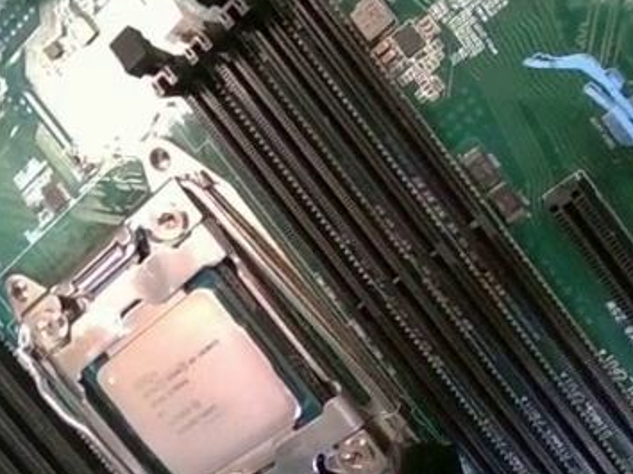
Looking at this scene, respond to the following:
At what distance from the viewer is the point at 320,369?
0.529ft

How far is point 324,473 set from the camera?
0.168m

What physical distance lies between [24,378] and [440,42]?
0.140 metres

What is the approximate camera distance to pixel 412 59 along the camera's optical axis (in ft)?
0.473

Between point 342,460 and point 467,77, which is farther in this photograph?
point 342,460

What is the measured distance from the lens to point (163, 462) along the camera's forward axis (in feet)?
0.586

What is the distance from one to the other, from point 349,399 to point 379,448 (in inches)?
0.54

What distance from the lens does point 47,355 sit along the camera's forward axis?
0.610 feet

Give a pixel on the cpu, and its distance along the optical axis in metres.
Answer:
(194, 383), 0.169 metres

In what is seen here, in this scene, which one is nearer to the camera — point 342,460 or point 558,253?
point 558,253

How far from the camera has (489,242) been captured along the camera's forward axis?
143 mm

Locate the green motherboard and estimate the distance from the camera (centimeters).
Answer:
(514,127), 14.1 centimeters

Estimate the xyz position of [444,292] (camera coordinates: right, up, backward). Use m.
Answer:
(0.027, -0.012, -0.149)

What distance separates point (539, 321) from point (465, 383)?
0.071 ft

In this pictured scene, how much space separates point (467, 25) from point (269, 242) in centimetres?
6.3

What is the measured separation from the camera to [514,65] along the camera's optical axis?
0.453ft

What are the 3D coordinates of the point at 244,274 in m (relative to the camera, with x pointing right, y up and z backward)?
(-0.016, -0.009, -0.162)

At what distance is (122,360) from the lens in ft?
0.573

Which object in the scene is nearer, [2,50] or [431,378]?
[431,378]
